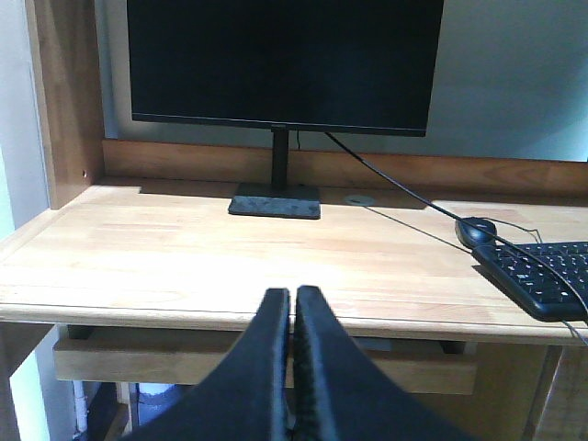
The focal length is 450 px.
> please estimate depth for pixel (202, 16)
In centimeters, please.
Maybe 76.2 cm.
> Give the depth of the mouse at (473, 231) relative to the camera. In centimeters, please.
75.6 cm or so.
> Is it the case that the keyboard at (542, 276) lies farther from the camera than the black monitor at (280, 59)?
No.
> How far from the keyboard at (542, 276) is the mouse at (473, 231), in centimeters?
About 15.6 cm apart.
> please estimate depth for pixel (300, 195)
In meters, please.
Approximately 0.918 m.
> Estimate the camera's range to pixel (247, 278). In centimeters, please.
Approximately 61.8 cm.
